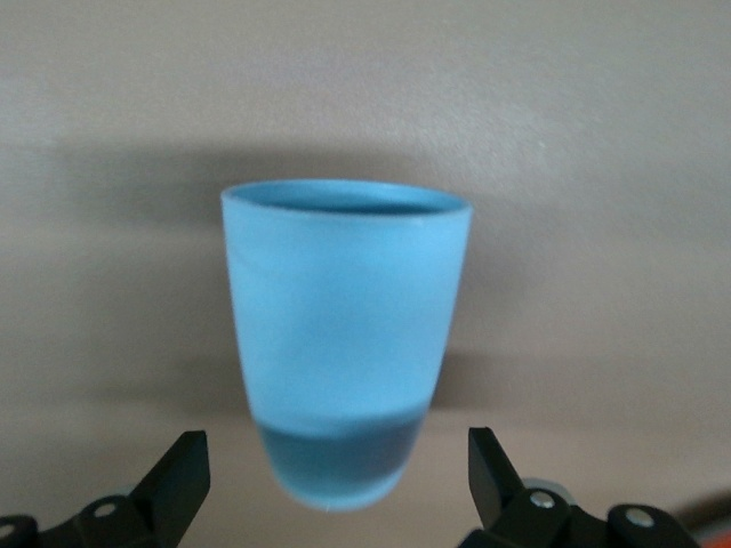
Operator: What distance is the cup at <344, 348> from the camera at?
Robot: approximately 11.7 centimetres
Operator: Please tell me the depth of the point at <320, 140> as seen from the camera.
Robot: approximately 16.3 centimetres
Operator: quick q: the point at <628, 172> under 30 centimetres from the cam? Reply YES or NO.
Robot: YES
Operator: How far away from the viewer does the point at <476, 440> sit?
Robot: approximately 13.8 centimetres
